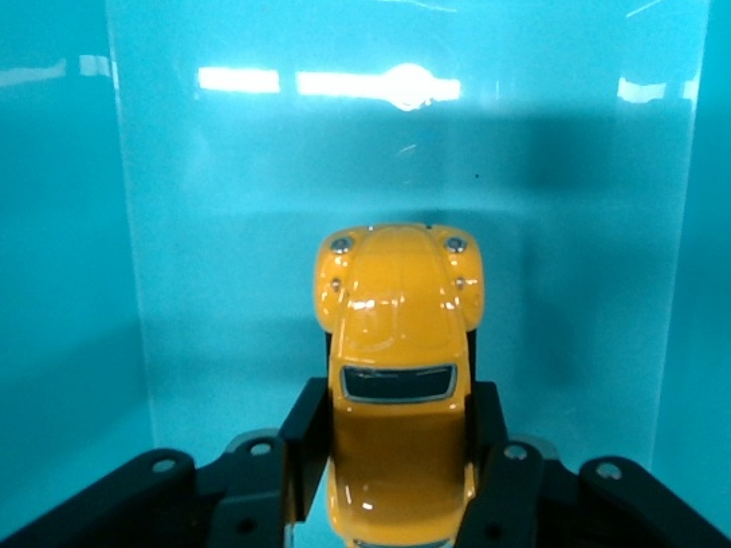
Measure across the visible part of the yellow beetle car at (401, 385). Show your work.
Physical size ≈ 3.9 cm
Edge pixels: (327, 385), (474, 385)
Size in pixels = 474 - 327 = 147 px
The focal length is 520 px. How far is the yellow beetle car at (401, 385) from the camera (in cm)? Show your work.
Distance from the camera = focal length × physical size / size in pixels = 520 × 3.9 / 147 = 13.8 cm
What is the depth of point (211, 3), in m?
0.190
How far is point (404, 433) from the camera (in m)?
0.134
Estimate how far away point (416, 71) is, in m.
0.196
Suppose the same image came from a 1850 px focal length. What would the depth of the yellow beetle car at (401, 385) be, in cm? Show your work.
Distance from the camera = focal length × physical size / size in pixels = 1850 × 3.9 / 147 = 49.1 cm
